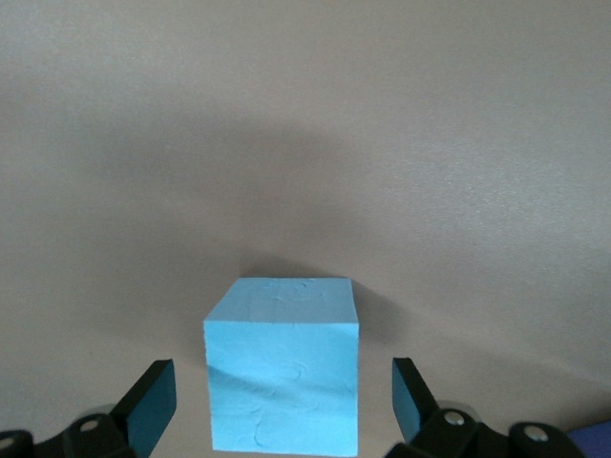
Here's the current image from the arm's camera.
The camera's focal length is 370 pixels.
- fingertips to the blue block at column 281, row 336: 2.9 centimeters
